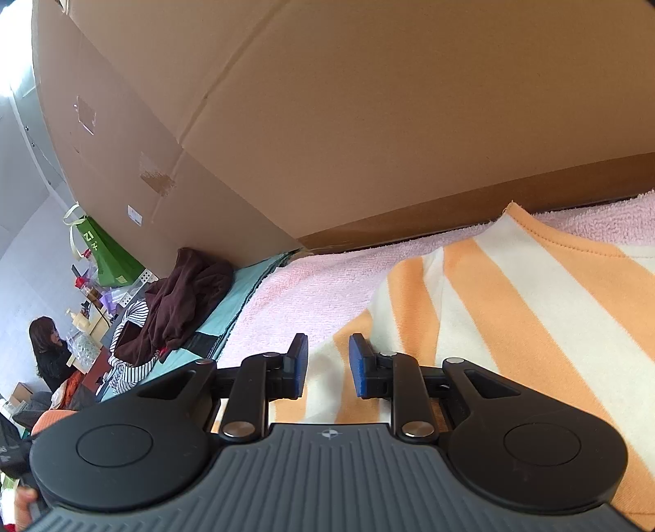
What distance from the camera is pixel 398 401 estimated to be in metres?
0.071

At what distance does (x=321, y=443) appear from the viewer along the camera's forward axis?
54 millimetres

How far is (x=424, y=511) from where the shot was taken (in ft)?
0.118

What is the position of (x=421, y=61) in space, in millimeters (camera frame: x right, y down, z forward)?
(38, -95, 108)

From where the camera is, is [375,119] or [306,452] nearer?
[306,452]

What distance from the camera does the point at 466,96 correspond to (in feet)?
0.371

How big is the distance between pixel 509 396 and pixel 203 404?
0.270 ft

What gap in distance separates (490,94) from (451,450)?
136 mm

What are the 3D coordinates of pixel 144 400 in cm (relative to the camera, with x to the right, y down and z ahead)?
(-4.7, 3.1, 6.0)

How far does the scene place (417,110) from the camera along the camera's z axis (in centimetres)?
13.1

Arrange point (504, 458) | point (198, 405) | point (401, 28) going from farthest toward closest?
1. point (401, 28)
2. point (198, 405)
3. point (504, 458)

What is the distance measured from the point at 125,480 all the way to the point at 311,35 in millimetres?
169

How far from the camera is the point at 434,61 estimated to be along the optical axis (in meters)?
0.105

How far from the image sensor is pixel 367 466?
0.153 feet

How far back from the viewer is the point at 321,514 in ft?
0.119

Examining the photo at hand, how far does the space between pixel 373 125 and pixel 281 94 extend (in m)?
0.057

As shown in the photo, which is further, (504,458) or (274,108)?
(274,108)

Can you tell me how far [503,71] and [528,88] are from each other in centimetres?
1.3

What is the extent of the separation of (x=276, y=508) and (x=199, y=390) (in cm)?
4.4

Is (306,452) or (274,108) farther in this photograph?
(274,108)

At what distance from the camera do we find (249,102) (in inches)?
6.64

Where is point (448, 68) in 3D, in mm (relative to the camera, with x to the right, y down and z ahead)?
(50, -90, 105)

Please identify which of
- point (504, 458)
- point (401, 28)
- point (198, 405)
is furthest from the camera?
point (401, 28)
